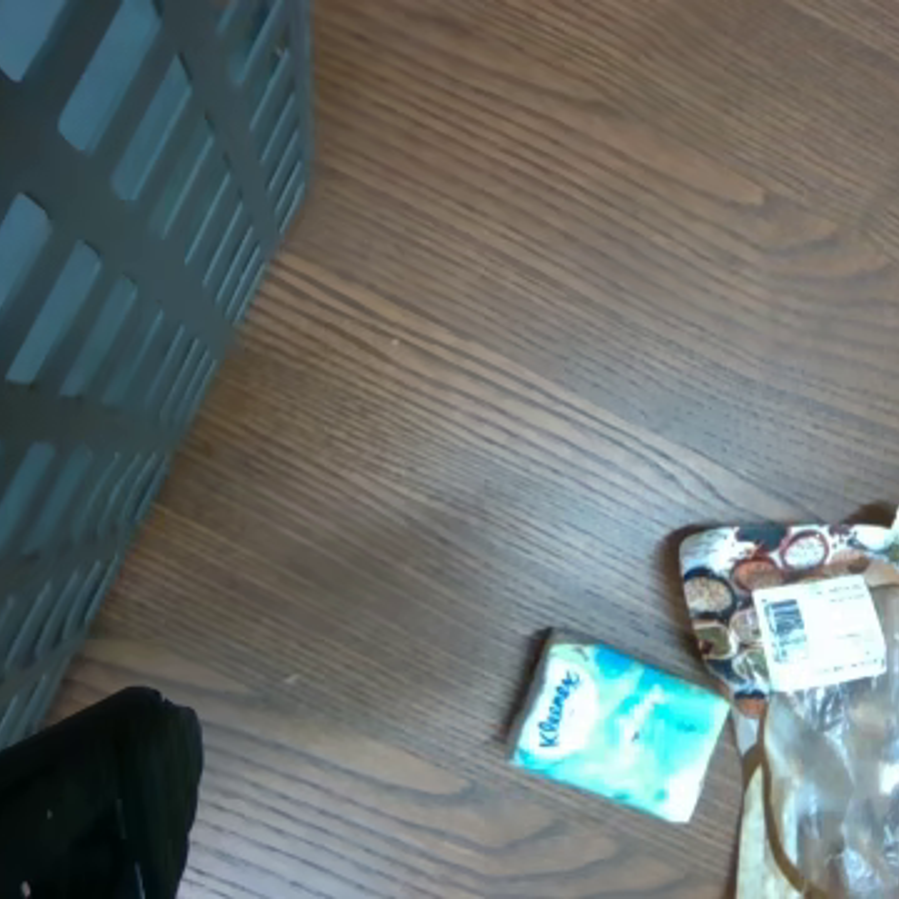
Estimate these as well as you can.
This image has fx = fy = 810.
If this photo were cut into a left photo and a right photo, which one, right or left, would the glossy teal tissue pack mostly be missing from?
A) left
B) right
A
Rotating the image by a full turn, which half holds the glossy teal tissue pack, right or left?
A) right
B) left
A
